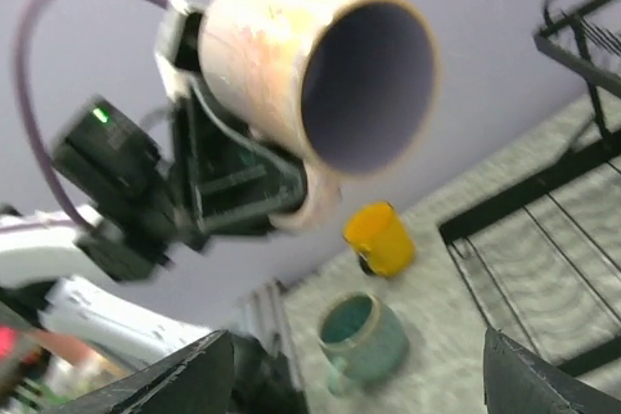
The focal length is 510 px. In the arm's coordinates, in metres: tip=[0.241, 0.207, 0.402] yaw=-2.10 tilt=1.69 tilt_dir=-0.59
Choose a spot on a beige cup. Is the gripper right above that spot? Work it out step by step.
Beige cup: at (328, 66)
Spot straight below the gripper: below the image
Gap right in the image ≈ -0.019 m
Gap up in the image ≈ 0.208 m
Image right, in the arm's axes = (cos(yaw), sin(yaw)) = (cos(-2.10), sin(-2.10)) = (-0.505, -0.863)
Image up, in the arm's axes = (-sin(yaw), cos(yaw)) = (0.863, -0.505)
Move = gap right * image right + gap up * image up = -0.019 * (-0.505, -0.863) + 0.208 * (0.863, -0.505) = (0.189, -0.089) m
New position = tip + move = (0.241, 0.207) + (0.189, -0.089) = (0.430, 0.118) m
Distance to move = sqrt(0.189^2 + (-0.089)^2) = 0.209 m
Lined up (within 0.02 m)? 0.209 >= 0.02, so no
